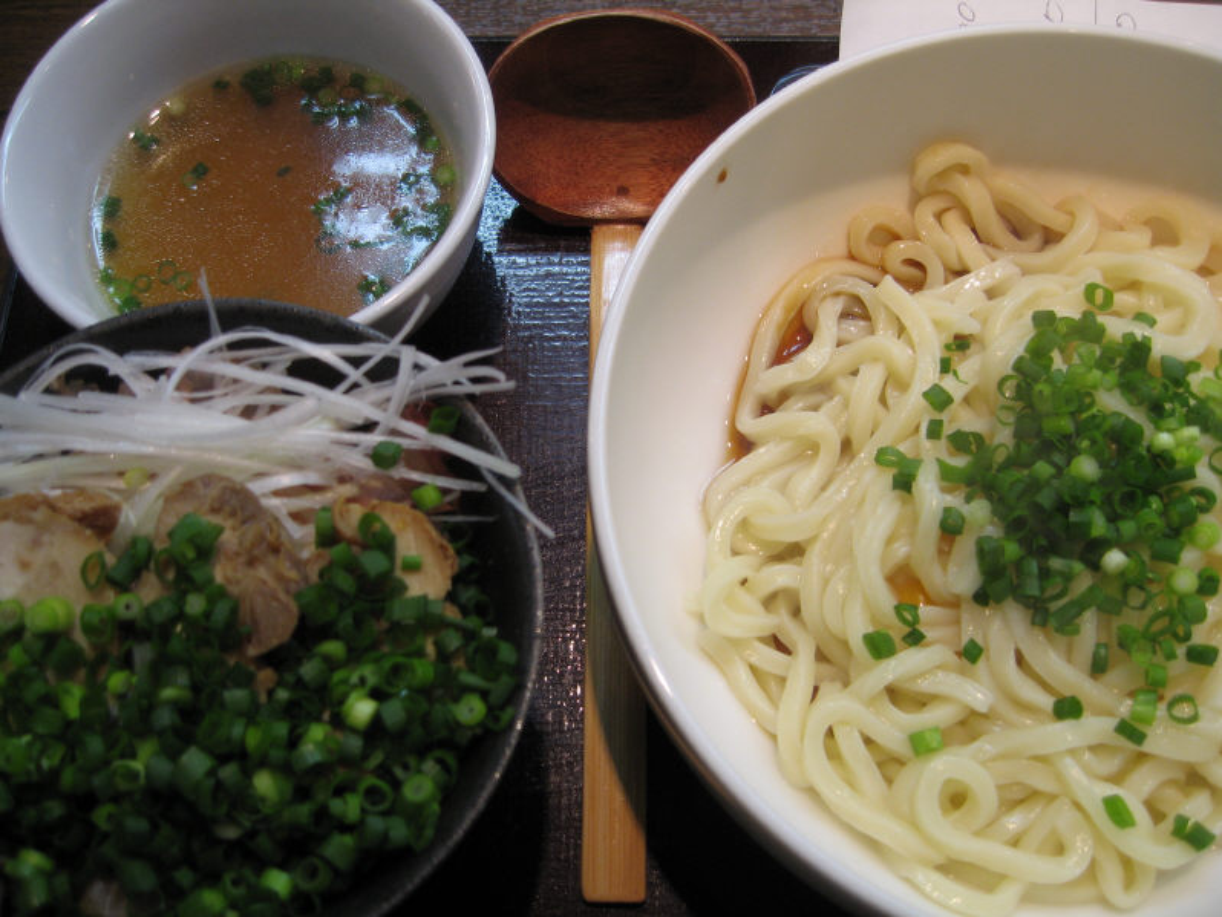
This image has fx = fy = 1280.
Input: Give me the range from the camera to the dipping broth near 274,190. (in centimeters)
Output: Estimated at 29.6 cm.
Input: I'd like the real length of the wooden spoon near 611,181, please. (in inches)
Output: Roughly 8.4 in.
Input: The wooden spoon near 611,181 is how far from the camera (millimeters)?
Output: Its depth is about 307 mm.
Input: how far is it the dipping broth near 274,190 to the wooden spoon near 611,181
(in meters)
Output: About 0.079 m apart.
